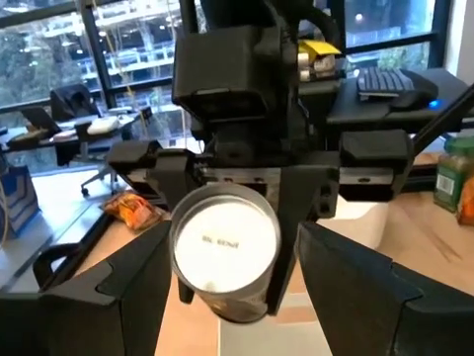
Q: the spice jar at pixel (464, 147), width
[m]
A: Probably around 0.043 metres.
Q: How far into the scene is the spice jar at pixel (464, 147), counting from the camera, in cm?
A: I'd say 44.8 centimetres.
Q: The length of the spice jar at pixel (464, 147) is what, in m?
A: Maybe 0.111 metres.
